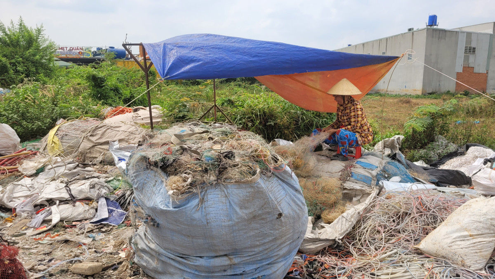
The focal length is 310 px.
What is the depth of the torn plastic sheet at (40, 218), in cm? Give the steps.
Endpoints: (49, 208), (30, 227)
True span: about 30.1 cm
Apparent span = sqrt((49 - 30)^2 + (227 - 208)^2) = 27 px
Distance from the camera = focal length * true span / apparent span = 310 * 30.1 / 27 = 345.6 cm
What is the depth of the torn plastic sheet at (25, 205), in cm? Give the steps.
Endpoints: (15, 211), (38, 198)
True span: about 32.1 cm
Apparent span = sqrt((38 - 15)^2 + (211 - 198)^2) = 26 px
Distance from the camera = focal length * true span / apparent span = 310 * 32.1 / 26 = 382.7 cm
